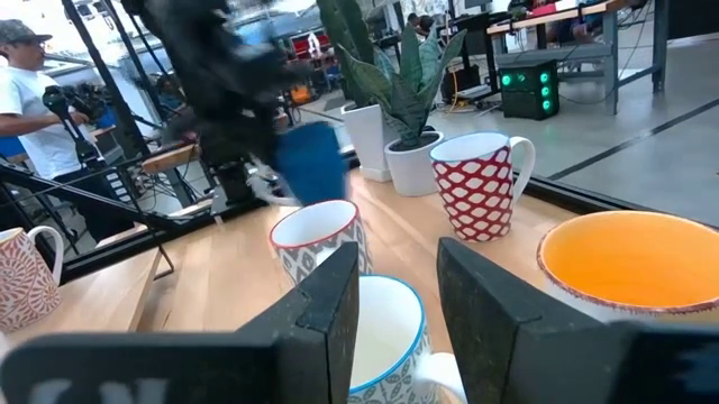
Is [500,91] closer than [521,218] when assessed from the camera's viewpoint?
No

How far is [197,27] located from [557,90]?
3.557 m

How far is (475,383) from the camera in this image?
7.9cm

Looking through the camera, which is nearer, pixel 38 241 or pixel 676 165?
pixel 38 241

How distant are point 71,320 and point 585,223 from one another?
531mm

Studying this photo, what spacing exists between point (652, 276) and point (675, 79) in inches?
161.25

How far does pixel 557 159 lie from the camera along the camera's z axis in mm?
2426

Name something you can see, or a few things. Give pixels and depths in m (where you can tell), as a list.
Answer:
- blue mug (309,157): 0.410 m
- blue-rimmed white mug (376,326): 0.205 m
- person (27,77)

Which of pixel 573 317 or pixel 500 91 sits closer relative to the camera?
pixel 573 317

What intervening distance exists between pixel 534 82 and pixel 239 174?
322.3 cm

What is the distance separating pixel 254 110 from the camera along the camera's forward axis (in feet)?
1.263

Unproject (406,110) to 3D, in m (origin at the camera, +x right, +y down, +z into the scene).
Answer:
(0.071, -0.133, 0.540)

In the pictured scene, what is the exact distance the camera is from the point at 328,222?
34.2 cm

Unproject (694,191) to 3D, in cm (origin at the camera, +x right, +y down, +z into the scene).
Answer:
(158.8, -4.6, 171.3)

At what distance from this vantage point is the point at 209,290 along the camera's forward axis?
485 mm

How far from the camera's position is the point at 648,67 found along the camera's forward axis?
9.831 ft

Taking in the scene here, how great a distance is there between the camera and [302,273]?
0.311 m

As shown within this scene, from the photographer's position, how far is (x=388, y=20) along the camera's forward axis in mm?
4333
